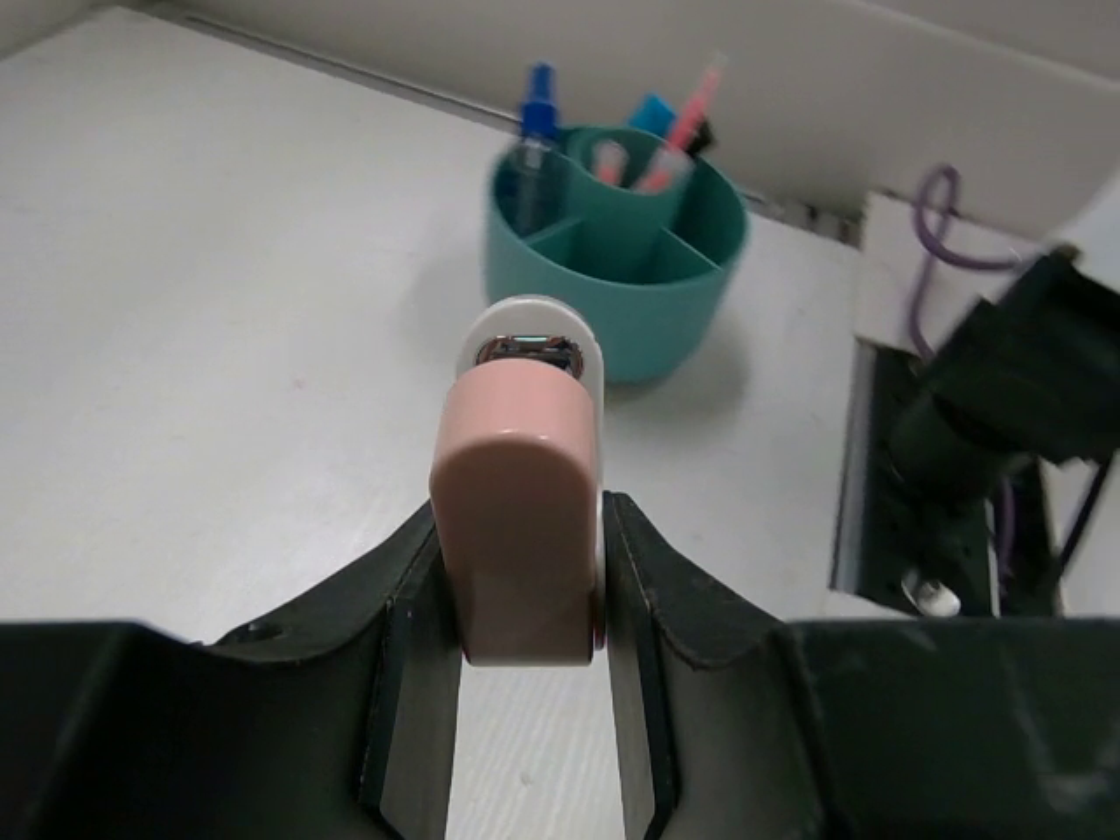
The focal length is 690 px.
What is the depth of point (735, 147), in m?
0.60
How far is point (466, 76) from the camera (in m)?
0.63
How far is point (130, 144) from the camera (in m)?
0.49
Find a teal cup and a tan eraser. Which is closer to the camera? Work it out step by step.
Teal cup: pixel (643, 263), depth ≈ 38.5 cm
Tan eraser: pixel (515, 471), depth ≈ 9.1 cm
Depths: 9.1 < 38.5
Closer to the camera: tan eraser
